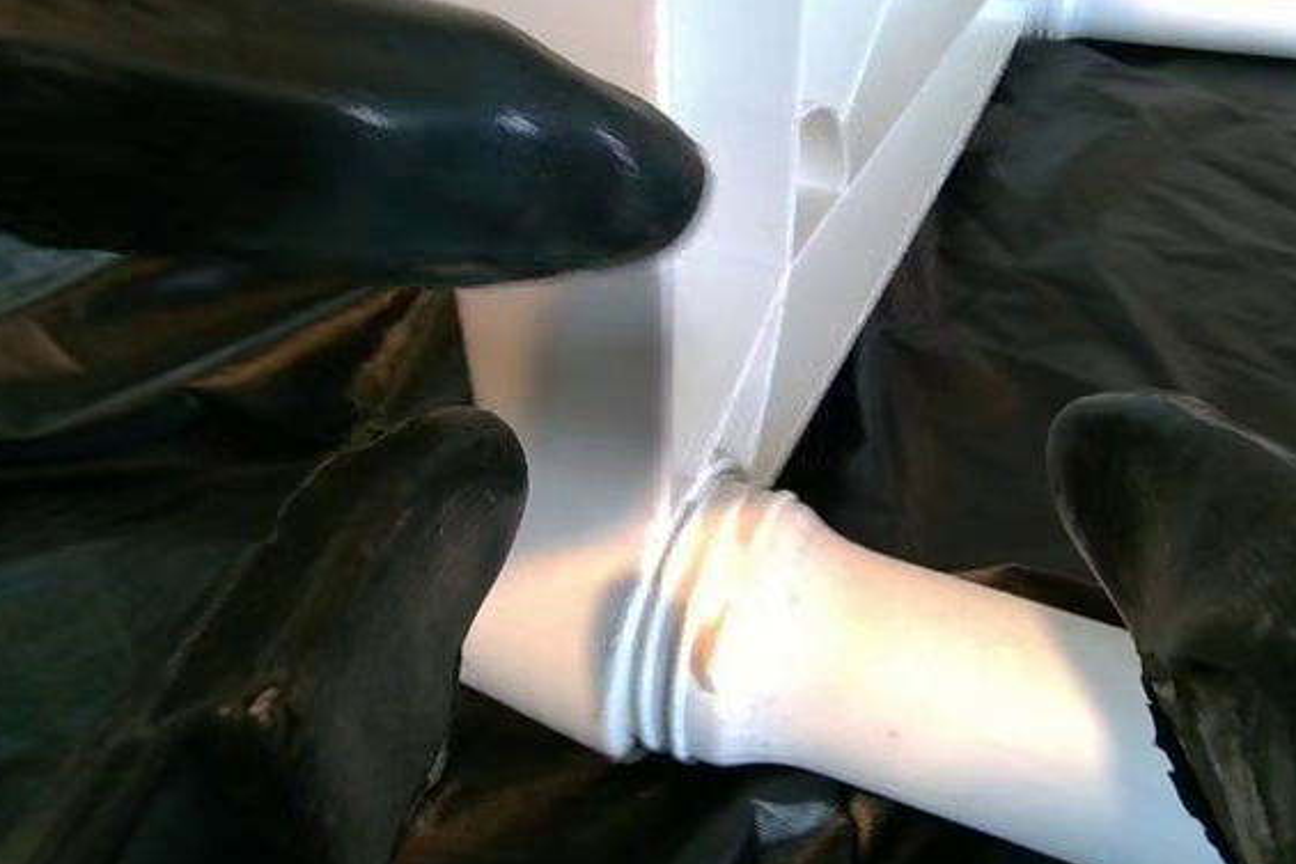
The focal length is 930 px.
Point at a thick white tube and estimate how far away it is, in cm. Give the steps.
Pixel: (797, 647)
Endpoints: (934, 812), (998, 591)
Apparent size = sqrt((998 - 934)**2 + (812 - 591)**2) = 230 px
Actual size ~ 3.3 cm
Distance = focal length * actual size / apparent size = 930 * 3.3 / 230 = 13.3 cm
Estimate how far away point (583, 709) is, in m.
0.141
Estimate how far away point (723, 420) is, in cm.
14.6
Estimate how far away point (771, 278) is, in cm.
14.1
